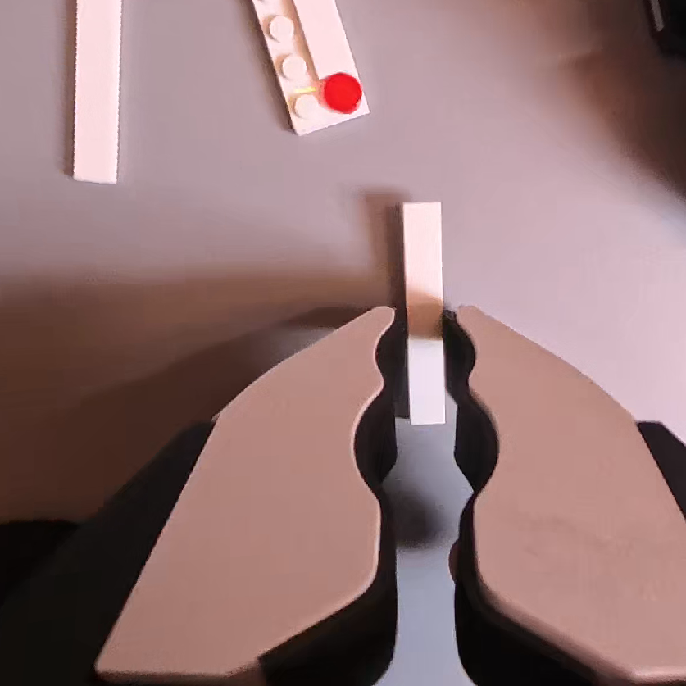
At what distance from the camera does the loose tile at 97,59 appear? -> Roughly 0.147 meters from the viewpoint.
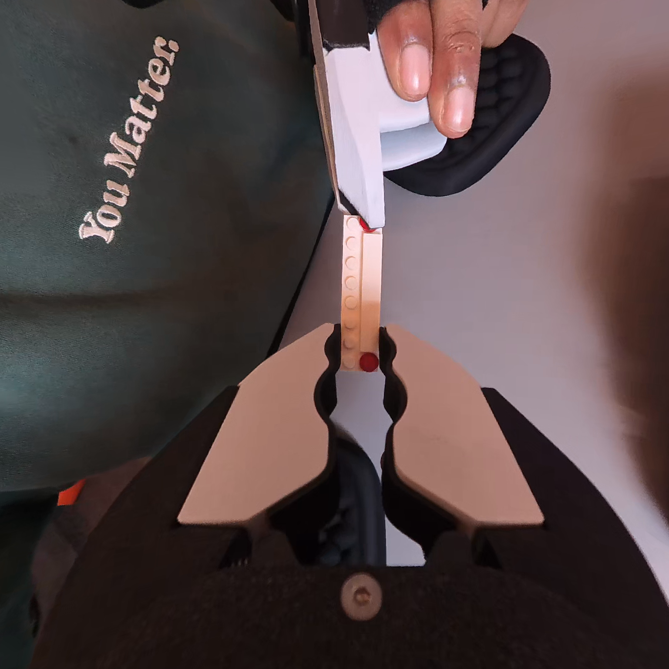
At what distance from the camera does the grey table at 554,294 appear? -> Roughly 0.207 meters from the viewpoint.
